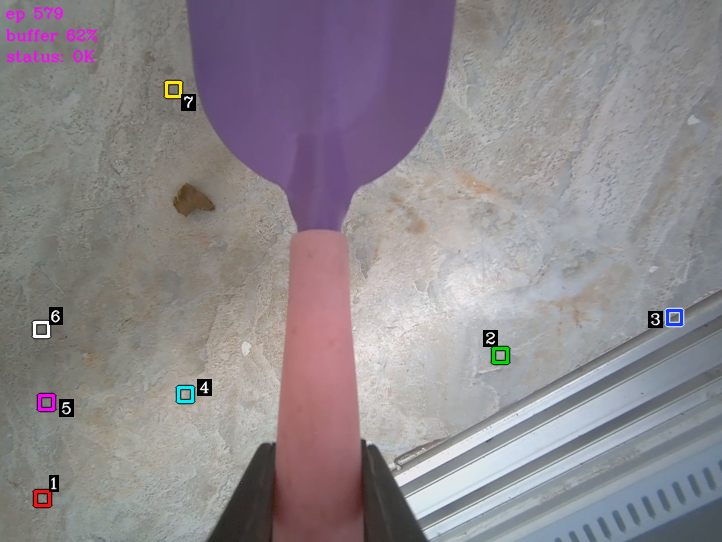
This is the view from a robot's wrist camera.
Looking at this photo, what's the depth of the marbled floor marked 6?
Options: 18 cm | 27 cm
18 cm

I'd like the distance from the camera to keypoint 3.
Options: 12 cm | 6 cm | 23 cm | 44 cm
23 cm

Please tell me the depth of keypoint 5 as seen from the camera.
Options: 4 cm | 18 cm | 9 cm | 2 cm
18 cm

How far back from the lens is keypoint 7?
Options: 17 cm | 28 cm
17 cm

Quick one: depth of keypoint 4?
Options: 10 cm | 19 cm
19 cm

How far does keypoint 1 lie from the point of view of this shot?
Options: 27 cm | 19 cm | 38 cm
19 cm

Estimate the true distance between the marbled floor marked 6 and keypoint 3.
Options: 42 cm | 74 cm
42 cm

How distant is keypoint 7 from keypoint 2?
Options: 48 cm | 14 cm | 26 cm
26 cm

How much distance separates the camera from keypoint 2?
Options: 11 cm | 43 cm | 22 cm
22 cm

